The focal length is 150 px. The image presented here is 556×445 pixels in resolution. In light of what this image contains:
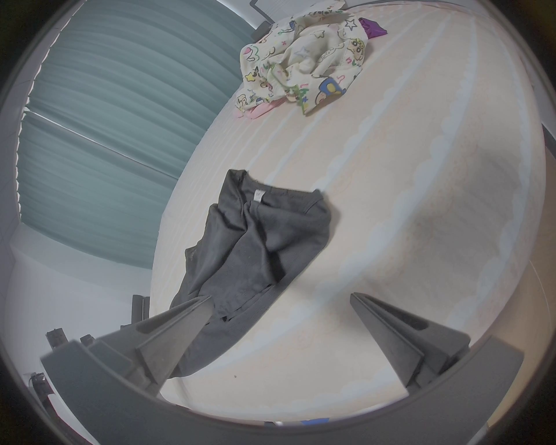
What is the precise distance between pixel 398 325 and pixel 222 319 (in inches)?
7.23

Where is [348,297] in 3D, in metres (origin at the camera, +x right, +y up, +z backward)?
(0.050, -0.053, -0.094)

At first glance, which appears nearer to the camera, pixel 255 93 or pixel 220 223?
pixel 220 223

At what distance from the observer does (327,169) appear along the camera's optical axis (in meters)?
0.143

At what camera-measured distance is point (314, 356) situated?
0.091m

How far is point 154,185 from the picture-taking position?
1312mm

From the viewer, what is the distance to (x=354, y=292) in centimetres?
9.3

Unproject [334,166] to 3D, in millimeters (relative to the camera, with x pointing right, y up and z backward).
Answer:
(56, 56, -139)

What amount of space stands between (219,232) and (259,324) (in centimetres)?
11.7

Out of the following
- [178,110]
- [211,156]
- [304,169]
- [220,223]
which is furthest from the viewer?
[178,110]

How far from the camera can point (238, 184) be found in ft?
0.758

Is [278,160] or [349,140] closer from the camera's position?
[349,140]

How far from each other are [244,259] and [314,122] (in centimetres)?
19.8

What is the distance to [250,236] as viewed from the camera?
6.24 inches

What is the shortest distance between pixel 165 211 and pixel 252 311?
1331 mm

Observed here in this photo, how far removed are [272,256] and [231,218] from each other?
0.087m

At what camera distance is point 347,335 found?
8.4 cm

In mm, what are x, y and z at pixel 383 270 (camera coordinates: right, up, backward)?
(70, -31, -84)

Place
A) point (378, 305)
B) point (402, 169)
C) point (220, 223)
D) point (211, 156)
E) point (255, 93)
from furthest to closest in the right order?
point (211, 156) → point (255, 93) → point (220, 223) → point (402, 169) → point (378, 305)

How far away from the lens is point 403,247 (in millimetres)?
80

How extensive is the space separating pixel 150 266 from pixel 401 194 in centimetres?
281.7

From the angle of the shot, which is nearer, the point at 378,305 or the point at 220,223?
the point at 378,305

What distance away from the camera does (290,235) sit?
11.9cm
